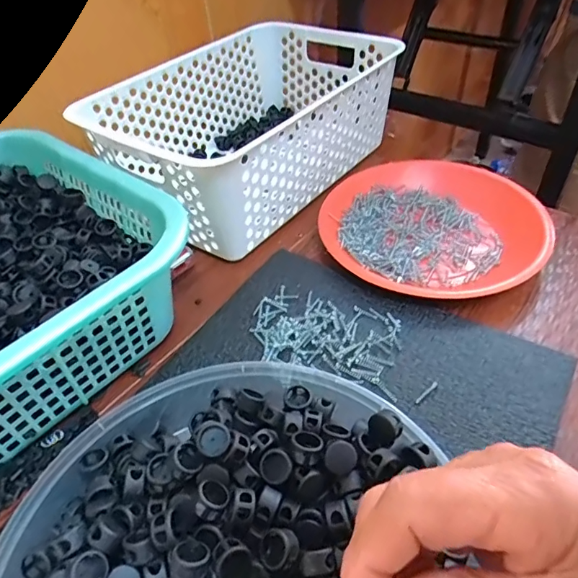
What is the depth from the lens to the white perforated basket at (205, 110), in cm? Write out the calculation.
Edge pixels: (189, 221), (405, 45)
True size across the line of sight ≈ 29.4 cm
Size in pixels = sqrt((405 - 189)^2 + (221 - 45)^2) = 279 px
Focal length ≈ 470 px
Distance = focal length * true size / size in pixels = 470 * 29.4 / 279 = 49.5 cm
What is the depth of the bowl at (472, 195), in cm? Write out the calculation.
Edge pixels: (318, 232), (555, 232)
True size across the line of sight ≈ 21.3 cm
Size in pixels = 555 - 318 = 237 px
Distance = focal length * true size / size in pixels = 470 * 21.3 / 237 = 42.2 cm
